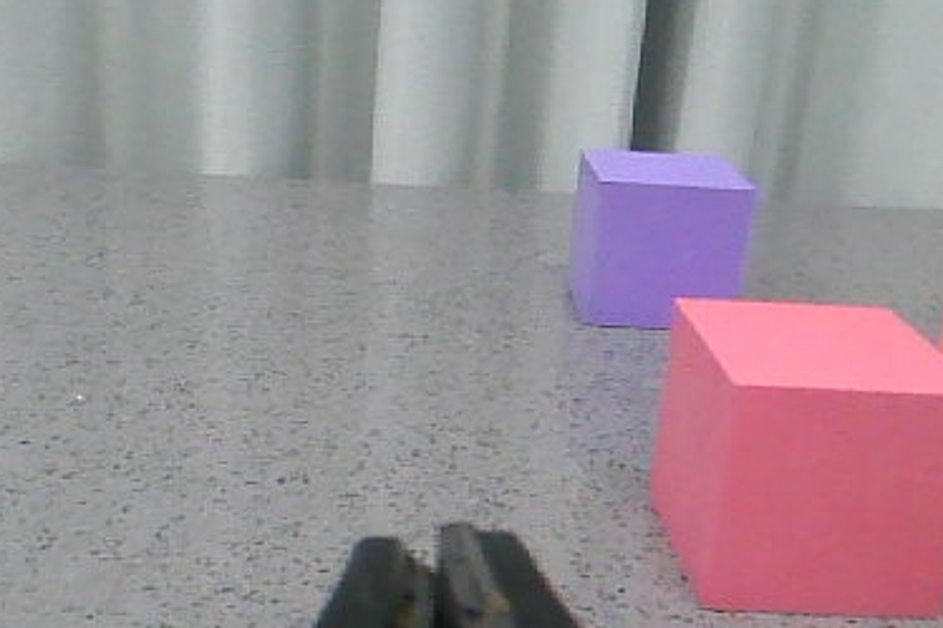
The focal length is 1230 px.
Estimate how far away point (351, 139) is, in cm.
72.5
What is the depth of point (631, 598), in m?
0.306
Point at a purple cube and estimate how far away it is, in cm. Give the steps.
Position in the image: (661, 220)
Endpoints: (572, 234), (746, 245)
Apparent size = sqrt((746 - 572)^2 + (245 - 234)^2) = 174 px
Real size ≈ 7.0 cm
Distance = focal length * real size / apparent size = 1230 * 7.0 / 174 = 49.5 cm
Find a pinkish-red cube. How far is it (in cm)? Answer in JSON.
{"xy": [818, 427], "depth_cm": 28.8}
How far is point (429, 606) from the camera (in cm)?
11.3
